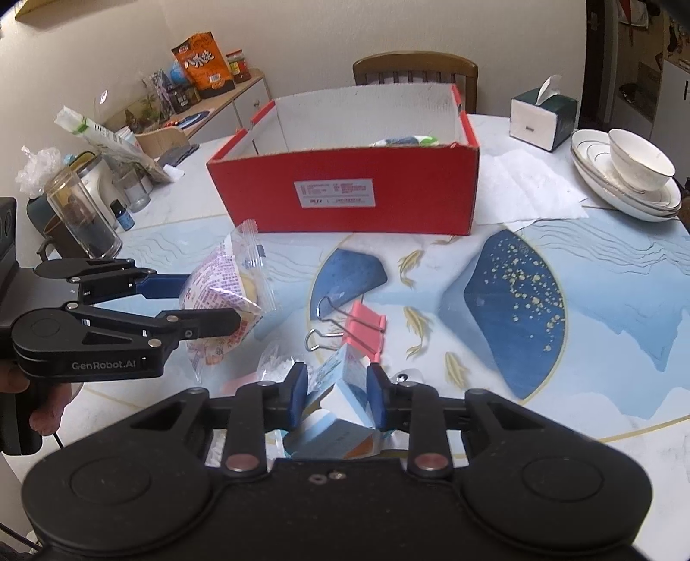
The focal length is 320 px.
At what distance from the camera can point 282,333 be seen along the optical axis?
291mm

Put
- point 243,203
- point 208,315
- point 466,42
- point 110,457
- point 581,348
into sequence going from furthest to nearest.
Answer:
point 466,42 → point 243,203 → point 581,348 → point 208,315 → point 110,457

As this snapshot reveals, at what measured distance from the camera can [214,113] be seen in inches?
30.73

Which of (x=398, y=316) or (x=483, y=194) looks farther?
(x=483, y=194)

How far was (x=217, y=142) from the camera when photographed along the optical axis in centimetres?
65.3

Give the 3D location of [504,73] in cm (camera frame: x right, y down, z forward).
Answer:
(62.7, -83.3, 87.6)

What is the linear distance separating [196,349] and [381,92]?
414 millimetres

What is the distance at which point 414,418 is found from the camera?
3.00 inches

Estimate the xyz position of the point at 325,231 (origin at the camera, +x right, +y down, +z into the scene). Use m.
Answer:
(-0.014, -0.073, 0.364)

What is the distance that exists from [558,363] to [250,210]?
1.168 ft

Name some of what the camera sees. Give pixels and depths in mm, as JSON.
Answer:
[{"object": "pink binder clip", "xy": [365, 328], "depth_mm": 257}, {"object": "painted tabletop", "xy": [539, 389], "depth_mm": 210}, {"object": "small pale-blue cardboard carton", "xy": [340, 380], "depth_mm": 124}]

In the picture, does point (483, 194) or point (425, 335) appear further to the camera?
point (483, 194)

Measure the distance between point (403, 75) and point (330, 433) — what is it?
1246 mm

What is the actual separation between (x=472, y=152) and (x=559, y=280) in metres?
0.15

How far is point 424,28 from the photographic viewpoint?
814 millimetres

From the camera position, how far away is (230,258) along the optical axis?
203 mm

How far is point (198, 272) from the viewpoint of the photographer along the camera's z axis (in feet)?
0.68

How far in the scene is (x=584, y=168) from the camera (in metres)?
0.31
